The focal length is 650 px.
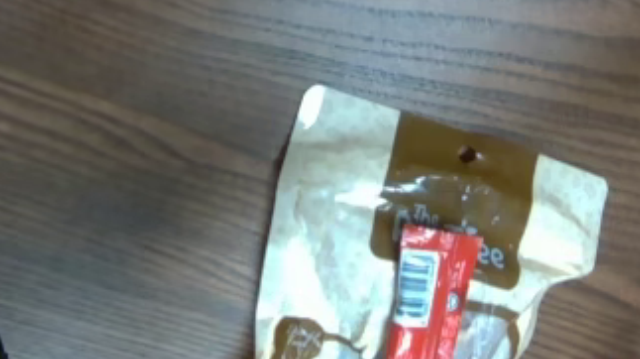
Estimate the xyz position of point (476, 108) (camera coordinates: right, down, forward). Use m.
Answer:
(0.072, -0.033, 0.292)

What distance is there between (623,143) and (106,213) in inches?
9.51

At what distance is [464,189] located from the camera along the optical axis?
281mm

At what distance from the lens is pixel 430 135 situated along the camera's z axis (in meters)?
0.286

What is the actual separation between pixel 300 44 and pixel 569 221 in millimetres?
148

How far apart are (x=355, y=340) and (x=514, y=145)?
0.114m

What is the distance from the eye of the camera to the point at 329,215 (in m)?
0.275

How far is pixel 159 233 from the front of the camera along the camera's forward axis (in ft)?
0.937

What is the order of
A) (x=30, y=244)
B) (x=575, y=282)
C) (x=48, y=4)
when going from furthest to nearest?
(x=575, y=282) > (x=30, y=244) > (x=48, y=4)

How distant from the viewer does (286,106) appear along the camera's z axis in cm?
27.9

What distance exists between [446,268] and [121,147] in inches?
5.71

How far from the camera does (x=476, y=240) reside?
0.268 meters

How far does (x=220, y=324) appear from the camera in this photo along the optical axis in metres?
0.299

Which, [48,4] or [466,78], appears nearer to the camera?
[48,4]

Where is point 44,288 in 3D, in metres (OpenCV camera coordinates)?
(-0.119, 0.047, 0.284)

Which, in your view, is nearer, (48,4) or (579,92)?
(48,4)

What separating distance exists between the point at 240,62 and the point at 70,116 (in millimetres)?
74

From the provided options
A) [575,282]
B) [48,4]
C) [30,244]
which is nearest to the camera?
[48,4]

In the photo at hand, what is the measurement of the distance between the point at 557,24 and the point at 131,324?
0.771 feet

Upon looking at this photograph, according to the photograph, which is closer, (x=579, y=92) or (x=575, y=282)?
(x=579, y=92)

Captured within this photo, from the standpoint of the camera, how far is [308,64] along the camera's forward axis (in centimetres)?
27.6

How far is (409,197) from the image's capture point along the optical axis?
275 millimetres

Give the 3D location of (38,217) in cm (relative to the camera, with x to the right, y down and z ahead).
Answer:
(-11.9, 1.6, 27.7)
